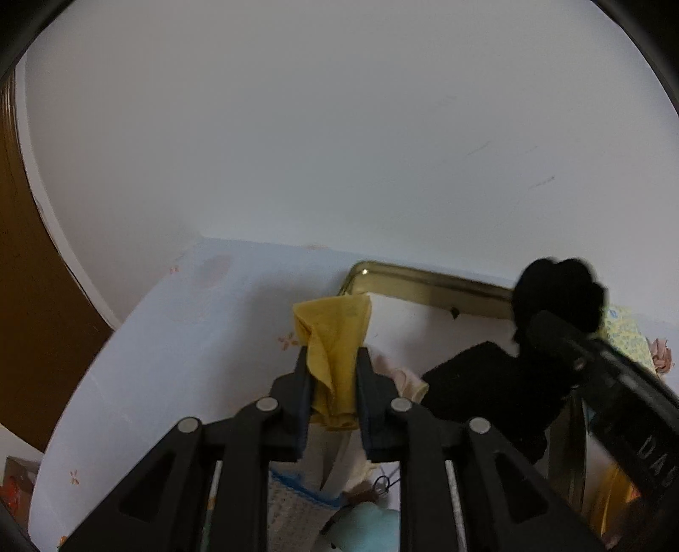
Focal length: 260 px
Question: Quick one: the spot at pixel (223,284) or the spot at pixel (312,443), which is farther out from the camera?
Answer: the spot at pixel (223,284)

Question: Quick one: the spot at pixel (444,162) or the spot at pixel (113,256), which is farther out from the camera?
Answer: the spot at pixel (113,256)

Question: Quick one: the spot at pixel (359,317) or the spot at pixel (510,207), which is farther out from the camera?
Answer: the spot at pixel (510,207)

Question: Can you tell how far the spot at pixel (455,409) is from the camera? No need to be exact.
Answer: 13 cm

